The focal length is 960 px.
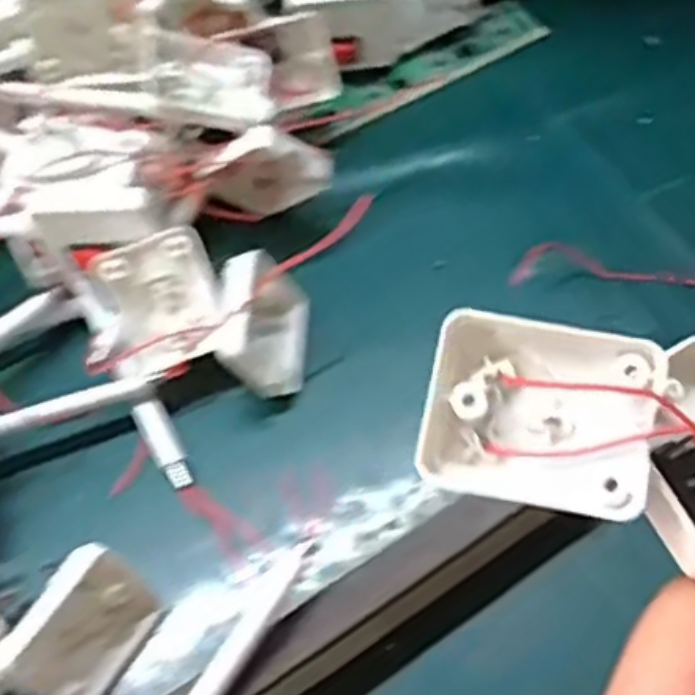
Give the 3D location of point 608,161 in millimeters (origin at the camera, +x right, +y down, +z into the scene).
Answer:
(117, -83, 426)

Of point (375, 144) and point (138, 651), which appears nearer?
point (138, 651)

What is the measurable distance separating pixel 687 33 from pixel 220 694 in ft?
1.243

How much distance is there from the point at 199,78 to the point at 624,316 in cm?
20.1

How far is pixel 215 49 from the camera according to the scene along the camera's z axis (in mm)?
410

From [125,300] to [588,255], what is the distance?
188 mm

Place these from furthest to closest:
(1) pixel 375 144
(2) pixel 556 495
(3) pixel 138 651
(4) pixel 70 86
(1) pixel 375 144, (4) pixel 70 86, (3) pixel 138 651, (2) pixel 556 495

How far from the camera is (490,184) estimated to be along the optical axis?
1.406ft

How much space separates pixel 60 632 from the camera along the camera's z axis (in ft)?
1.034

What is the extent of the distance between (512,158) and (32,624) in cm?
27.8

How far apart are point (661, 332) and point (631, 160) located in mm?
90

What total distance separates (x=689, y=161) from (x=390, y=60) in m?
0.149

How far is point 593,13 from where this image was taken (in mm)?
486

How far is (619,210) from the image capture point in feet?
1.348

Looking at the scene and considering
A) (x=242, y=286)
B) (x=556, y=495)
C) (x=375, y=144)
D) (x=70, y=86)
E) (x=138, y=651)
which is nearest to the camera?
(x=556, y=495)

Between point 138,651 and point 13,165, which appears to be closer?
point 138,651

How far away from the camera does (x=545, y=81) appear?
0.474 metres

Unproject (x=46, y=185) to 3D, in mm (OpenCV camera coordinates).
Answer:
(-114, -62, 378)

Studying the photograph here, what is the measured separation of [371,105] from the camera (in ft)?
1.508

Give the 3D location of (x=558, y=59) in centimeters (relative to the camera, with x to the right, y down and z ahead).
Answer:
(10.6, -14.3, 47.9)

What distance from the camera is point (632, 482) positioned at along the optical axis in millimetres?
195

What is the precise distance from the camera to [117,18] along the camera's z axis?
1.358 feet

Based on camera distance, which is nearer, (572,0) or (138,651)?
(138,651)
